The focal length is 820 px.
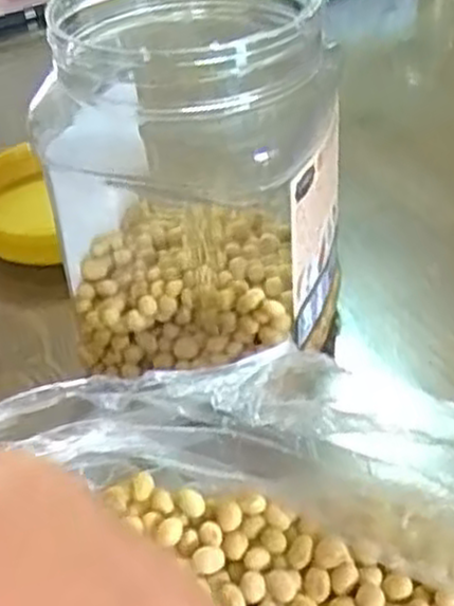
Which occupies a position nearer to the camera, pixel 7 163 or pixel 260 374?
pixel 260 374

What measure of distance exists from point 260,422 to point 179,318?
0.071 m

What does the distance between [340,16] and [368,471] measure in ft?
1.574

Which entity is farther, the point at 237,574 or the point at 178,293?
the point at 178,293

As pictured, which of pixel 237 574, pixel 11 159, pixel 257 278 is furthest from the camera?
pixel 11 159

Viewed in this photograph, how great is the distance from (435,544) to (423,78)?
733mm

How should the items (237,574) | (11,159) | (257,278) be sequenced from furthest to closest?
(11,159)
(257,278)
(237,574)

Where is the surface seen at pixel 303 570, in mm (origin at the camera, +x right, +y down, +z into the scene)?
(21, 74, 238)

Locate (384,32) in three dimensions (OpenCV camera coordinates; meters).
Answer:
(0.128, -0.220, 0.654)

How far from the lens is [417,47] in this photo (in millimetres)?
840

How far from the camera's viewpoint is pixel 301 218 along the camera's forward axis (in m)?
0.266

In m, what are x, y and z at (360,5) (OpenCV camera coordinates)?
(0.105, -0.234, 0.632)

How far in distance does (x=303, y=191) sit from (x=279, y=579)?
114 mm

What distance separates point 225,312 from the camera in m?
0.291

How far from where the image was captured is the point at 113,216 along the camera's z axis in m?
0.317

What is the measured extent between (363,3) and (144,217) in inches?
15.09

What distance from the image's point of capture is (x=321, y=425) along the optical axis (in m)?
0.239

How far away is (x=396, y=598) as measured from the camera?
0.236m

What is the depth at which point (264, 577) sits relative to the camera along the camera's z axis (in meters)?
0.233

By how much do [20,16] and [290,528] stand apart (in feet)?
1.671

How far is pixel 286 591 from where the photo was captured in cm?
23.1

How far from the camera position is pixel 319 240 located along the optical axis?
0.292 m

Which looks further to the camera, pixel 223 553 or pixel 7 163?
pixel 7 163
